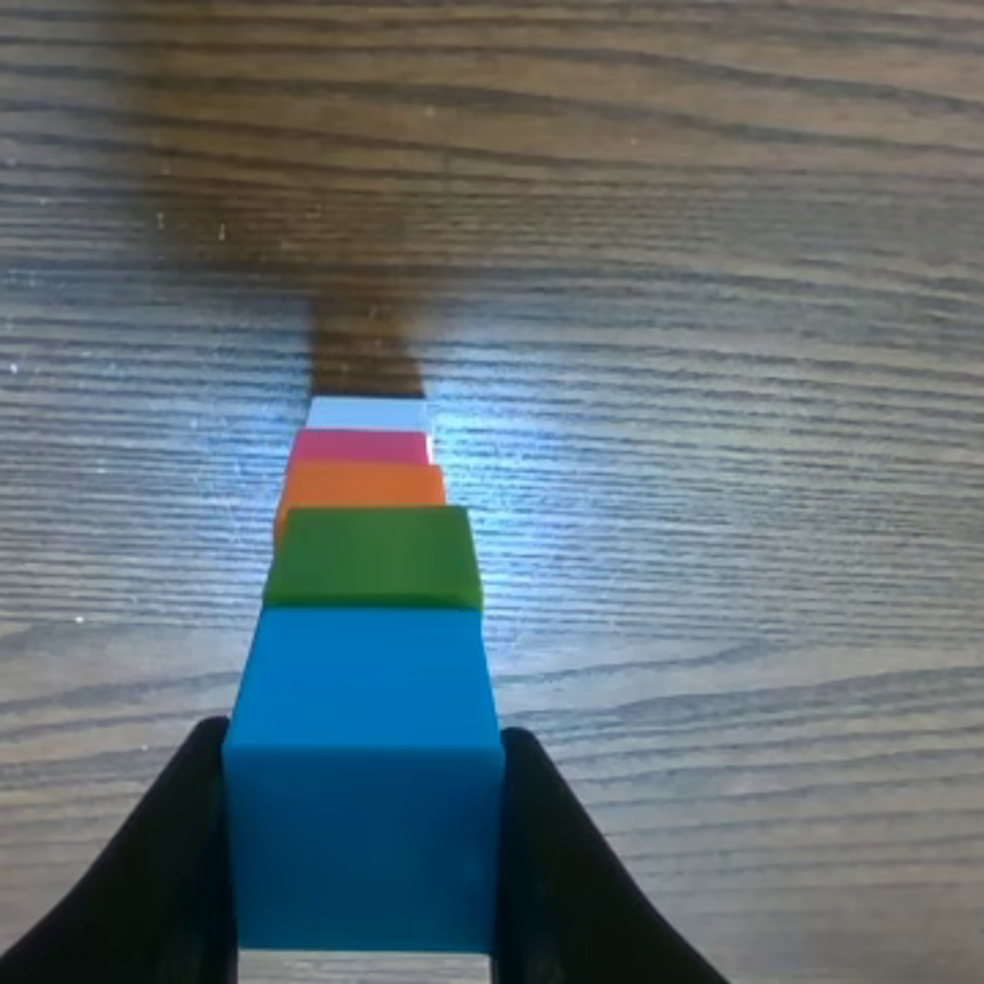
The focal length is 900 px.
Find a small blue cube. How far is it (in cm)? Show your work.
Location: (359, 747)
Edge pixels: (224, 776), (500, 781)
Size in the image = √((500 - 224)² + (781 - 776)²) = 276 px
True size ≈ 2.5 cm
Depth = focal length × true size / size in the image = 900 × 2.5 / 276 = 8.2 cm
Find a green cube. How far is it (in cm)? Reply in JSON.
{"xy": [384, 558], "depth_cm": 11.3}
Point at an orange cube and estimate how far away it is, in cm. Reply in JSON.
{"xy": [323, 482], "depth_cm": 13.9}
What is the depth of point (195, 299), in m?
0.193
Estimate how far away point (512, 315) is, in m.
0.193
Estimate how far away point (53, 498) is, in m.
0.212
